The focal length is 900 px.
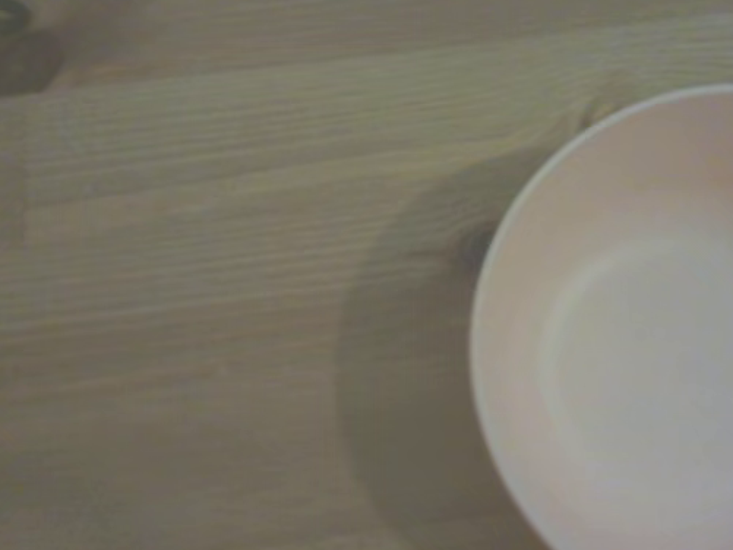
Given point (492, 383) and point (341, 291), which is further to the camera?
point (341, 291)

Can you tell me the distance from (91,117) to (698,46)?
0.615 feet

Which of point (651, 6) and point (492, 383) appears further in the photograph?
point (651, 6)

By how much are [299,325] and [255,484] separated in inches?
1.82

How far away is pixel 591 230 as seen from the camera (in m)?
0.249

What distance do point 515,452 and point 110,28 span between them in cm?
17.9

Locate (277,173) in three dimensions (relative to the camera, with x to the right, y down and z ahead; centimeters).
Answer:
(-2.7, -3.1, 27.2)

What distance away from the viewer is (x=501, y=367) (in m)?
0.235

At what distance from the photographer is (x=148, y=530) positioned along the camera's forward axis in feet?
0.820

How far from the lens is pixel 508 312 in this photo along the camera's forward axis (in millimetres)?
238

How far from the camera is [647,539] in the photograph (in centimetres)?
23.4

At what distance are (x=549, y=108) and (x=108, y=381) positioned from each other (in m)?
0.153

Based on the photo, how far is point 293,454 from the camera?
0.253 m

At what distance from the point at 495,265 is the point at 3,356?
0.144m

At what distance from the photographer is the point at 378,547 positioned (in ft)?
0.810

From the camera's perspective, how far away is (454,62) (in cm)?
27.9

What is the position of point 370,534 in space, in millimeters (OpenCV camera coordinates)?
(1, 71, 248)

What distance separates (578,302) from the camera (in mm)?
256

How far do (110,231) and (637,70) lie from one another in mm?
167

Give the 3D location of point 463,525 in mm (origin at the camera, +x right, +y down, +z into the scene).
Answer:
(27, 69, 247)

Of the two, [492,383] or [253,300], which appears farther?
[253,300]
